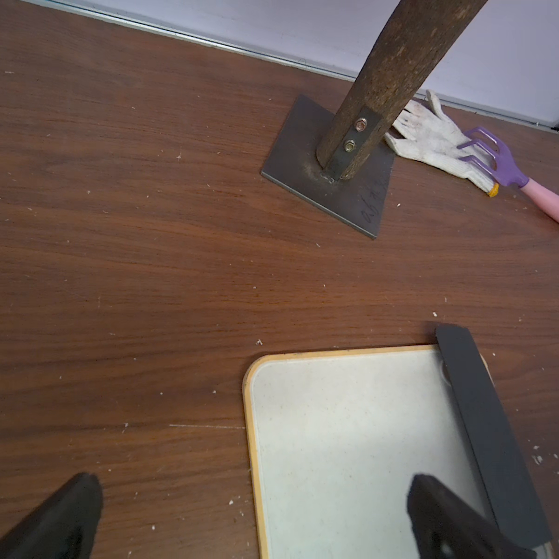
Prompt: Left or right in the image: which way should the long flat black knife at (482,426) be moved to line up with the gripper?
Response: Left

Prompt: Could you check if the long flat black knife at (482,426) is to the left or right of the dark square plate at (342,198) in this image?
Response: Right

Prompt: Find the long flat black knife at (482,426) in the image. Is the cream-white flat board at (352,436) to the right or left of it?
Response: Left

Prompt: Holding the gripper in place, does the brown trunk at (386,82) have to shift left to align with it horizontally? Reply YES or NO.
Response: YES

Prompt: Which way in the image, up or down, should the robot move the dark square plate at (342,198) to put it at the long flat black knife at (482,426)?
Response: Down

Prompt: Considering only the image's vertical axis, to reach the brown trunk at (386,82), which way does the dark square plate at (342,198) need to move?
Response: Up

